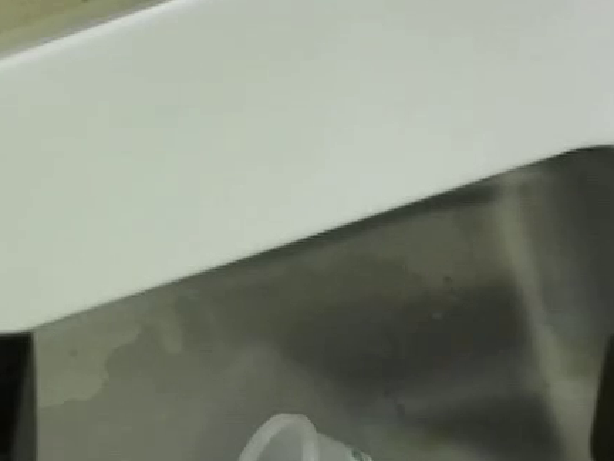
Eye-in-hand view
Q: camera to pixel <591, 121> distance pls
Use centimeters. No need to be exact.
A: 43 cm
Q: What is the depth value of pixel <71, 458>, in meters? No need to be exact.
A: 0.57 m
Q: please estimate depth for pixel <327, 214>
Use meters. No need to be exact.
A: 0.41 m
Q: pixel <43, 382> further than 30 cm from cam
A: Yes
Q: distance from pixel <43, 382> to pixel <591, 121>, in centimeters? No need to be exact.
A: 31 cm
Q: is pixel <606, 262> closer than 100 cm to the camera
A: Yes
